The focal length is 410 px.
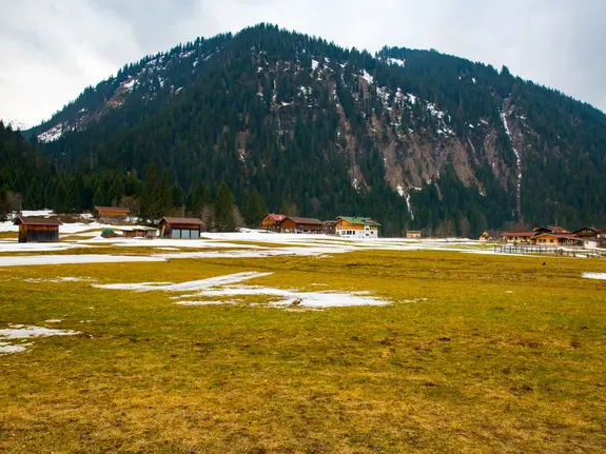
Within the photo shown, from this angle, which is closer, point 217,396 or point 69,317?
point 217,396

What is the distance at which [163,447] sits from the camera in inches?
239

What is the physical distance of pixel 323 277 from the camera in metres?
33.0

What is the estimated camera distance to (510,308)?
65.0 feet

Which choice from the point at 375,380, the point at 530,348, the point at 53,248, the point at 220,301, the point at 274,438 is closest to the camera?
the point at 274,438

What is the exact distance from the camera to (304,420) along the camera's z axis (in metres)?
7.03

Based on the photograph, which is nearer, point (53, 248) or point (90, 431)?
point (90, 431)

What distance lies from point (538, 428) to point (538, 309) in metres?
14.6

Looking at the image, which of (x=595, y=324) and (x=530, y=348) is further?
(x=595, y=324)

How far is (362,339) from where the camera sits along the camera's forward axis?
1320 cm

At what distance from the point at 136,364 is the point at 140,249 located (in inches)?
2280

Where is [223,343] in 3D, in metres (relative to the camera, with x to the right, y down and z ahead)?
(-2.44, 3.62, 12.52)

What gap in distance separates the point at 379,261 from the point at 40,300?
39.0 meters

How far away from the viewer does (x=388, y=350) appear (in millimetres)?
11981

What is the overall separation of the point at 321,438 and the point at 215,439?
1659mm

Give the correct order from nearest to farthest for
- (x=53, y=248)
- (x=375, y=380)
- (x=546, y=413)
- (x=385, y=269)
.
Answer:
1. (x=546, y=413)
2. (x=375, y=380)
3. (x=385, y=269)
4. (x=53, y=248)

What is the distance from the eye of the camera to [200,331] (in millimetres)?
14123

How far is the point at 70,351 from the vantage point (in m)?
11.3

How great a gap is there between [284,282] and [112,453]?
2288cm

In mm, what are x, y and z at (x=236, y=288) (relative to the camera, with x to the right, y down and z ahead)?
(-4204, 3890, 25729)

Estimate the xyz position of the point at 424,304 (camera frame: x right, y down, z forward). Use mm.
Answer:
(6177, 3985, 20613)

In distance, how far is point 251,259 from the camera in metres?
49.3

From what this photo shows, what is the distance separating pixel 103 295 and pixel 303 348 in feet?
46.0
